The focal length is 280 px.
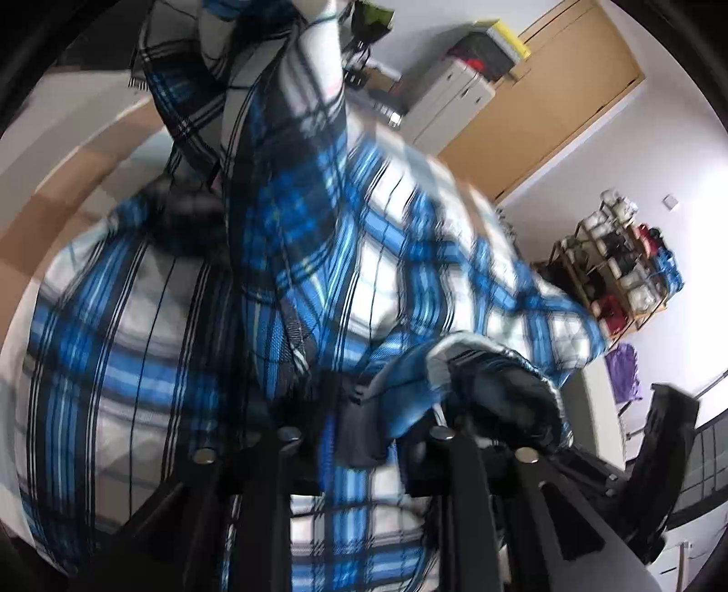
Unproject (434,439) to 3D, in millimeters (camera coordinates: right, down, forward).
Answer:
(21, 38, 76)

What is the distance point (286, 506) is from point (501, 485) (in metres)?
0.06

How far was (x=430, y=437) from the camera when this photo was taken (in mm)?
78

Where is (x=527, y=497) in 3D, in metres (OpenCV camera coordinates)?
(0.038, 0.044, 0.047)

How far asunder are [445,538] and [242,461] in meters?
0.06

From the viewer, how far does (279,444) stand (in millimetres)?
71

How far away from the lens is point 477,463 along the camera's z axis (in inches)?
2.44

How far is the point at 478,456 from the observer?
6.5 centimetres

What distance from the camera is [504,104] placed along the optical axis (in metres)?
1.39

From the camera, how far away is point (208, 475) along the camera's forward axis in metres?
0.06

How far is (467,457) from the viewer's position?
65mm

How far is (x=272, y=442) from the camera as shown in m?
0.07

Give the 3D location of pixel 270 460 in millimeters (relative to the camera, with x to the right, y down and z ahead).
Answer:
(-25, 39, 64)

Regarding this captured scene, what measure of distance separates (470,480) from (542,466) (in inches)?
0.91

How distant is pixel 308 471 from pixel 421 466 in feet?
0.10

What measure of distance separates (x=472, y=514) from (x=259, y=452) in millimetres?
57

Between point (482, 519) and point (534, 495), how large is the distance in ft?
0.05

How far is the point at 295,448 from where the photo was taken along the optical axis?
72 millimetres
